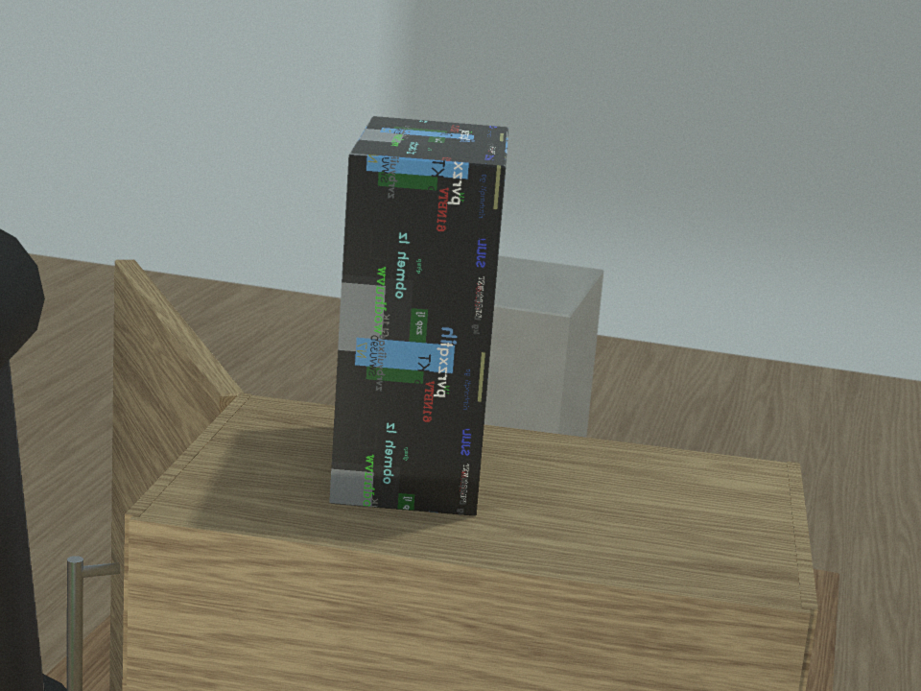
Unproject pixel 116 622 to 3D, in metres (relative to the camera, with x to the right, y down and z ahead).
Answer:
(-0.241, 0.194, 1.111)

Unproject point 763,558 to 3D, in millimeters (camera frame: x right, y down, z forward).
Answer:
(128, 90, 668)

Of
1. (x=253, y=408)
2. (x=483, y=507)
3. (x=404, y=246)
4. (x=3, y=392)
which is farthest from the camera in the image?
(x=3, y=392)

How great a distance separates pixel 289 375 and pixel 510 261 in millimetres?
899

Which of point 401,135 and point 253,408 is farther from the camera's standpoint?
point 253,408

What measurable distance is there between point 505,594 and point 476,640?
24 mm

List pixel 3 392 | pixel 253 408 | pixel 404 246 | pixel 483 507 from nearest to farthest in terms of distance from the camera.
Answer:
pixel 404 246 < pixel 483 507 < pixel 253 408 < pixel 3 392

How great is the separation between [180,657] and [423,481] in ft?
0.417

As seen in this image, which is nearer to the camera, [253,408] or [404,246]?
[404,246]

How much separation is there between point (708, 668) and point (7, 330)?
1.935 ft

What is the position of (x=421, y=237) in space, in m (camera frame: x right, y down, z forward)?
(-0.016, -0.044, 0.652)

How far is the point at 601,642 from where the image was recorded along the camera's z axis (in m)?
0.638

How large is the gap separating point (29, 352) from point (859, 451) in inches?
91.81

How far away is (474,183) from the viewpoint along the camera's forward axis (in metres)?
0.644

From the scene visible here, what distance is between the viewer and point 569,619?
2.093ft

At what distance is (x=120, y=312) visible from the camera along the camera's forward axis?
1045 mm

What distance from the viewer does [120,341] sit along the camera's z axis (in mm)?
1050

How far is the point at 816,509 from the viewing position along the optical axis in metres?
3.833

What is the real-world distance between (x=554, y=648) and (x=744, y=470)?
170mm

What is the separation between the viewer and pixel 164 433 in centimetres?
93.8

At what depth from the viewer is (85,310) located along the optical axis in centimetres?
495.9

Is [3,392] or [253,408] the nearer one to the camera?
[253,408]

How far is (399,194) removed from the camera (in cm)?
64.7
